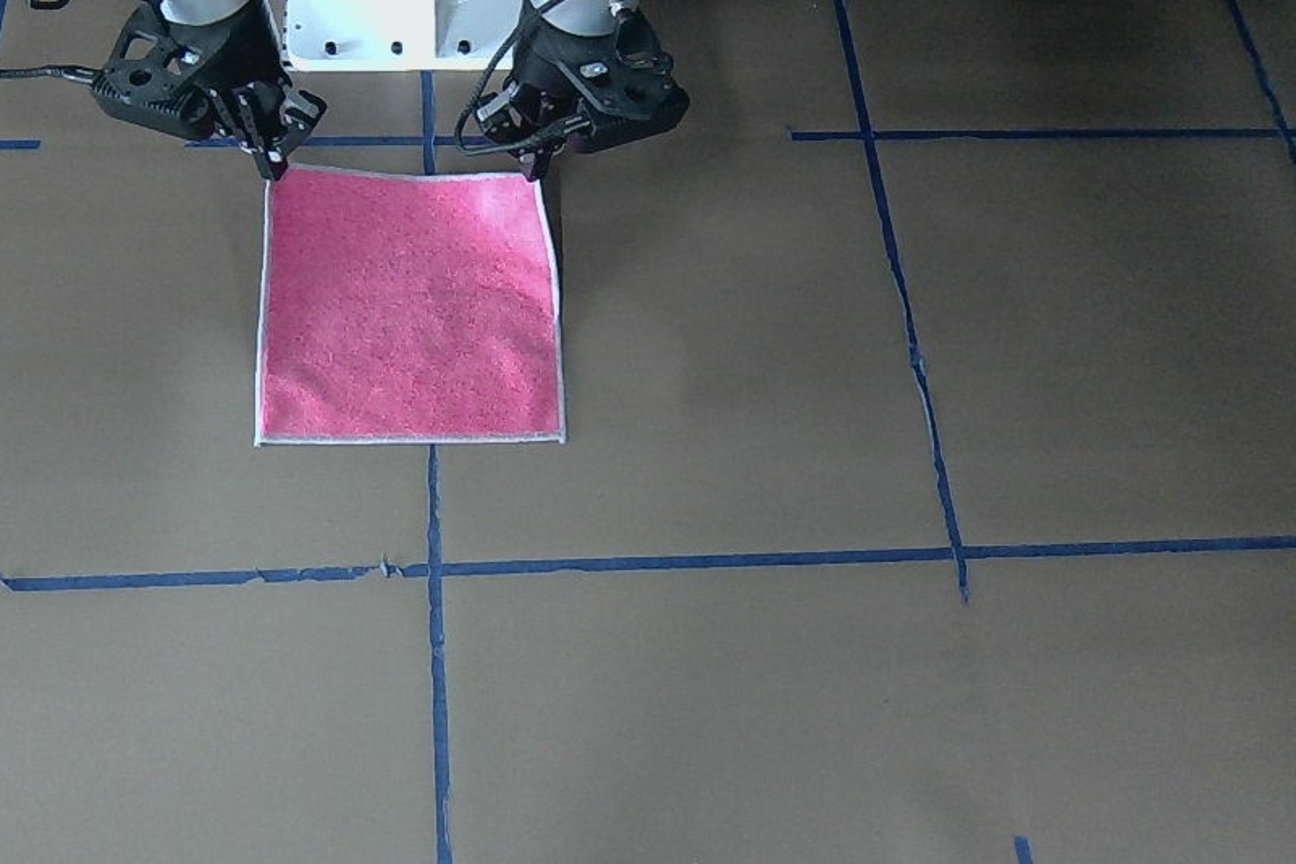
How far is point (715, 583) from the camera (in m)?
0.841
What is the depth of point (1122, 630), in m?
0.839
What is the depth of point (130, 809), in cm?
75.5
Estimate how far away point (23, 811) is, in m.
0.754
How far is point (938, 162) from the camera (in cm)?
101.2
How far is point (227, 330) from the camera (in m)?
0.912
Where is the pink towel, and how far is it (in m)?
(395, 309), 0.918 m
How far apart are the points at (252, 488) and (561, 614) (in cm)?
25.3
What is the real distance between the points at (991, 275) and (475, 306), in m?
0.448
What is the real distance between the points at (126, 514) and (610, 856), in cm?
43.2
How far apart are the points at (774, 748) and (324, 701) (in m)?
0.321
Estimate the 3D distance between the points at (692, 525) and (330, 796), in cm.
33.0
